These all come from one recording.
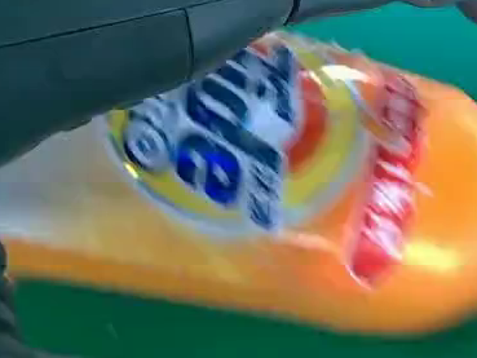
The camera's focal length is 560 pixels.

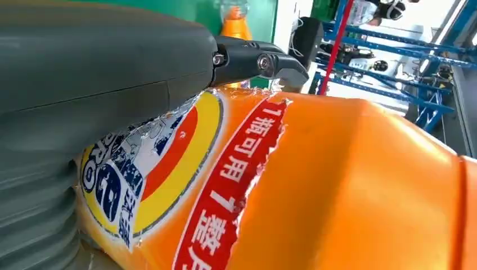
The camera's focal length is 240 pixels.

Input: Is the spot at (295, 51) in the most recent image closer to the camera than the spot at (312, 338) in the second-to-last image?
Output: No
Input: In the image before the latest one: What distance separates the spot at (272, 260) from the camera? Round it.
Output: 15 centimetres
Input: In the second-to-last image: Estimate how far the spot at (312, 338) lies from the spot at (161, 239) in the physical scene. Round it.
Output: 7 centimetres
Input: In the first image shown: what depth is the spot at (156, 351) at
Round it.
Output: 18 centimetres
